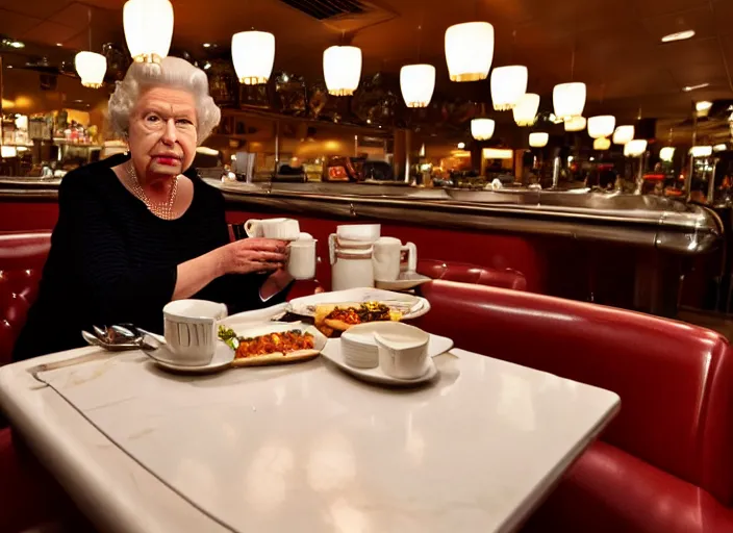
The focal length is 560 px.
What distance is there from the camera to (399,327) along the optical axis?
1.04 metres

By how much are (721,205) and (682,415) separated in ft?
24.8

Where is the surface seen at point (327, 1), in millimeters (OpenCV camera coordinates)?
(-356, -2413, 5090)

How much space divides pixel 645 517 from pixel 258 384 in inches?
29.5

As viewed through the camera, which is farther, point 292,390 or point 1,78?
point 1,78

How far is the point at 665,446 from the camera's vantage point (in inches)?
44.8

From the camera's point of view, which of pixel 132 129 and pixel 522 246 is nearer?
pixel 132 129

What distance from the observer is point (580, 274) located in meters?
2.58

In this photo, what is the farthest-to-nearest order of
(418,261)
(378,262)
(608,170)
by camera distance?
(608,170) > (418,261) > (378,262)

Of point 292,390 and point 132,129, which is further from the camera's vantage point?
point 132,129

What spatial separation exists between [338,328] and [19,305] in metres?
1.41

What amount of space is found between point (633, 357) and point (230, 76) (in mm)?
7401

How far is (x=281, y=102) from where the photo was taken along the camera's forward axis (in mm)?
8289

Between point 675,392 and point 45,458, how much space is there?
111cm

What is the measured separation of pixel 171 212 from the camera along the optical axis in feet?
6.30

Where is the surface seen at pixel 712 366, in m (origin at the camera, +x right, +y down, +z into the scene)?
(0.67, 0.19, 1.08)

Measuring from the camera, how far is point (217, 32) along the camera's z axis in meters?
6.80

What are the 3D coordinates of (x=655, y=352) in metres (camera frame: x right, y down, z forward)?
(0.60, 0.18, 1.16)

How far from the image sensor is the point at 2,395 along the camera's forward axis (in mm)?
873

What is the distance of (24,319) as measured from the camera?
2.00 m

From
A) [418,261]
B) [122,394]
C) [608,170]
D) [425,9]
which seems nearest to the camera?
[122,394]

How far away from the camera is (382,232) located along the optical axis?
2793mm

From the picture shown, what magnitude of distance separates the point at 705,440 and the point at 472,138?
1013 cm
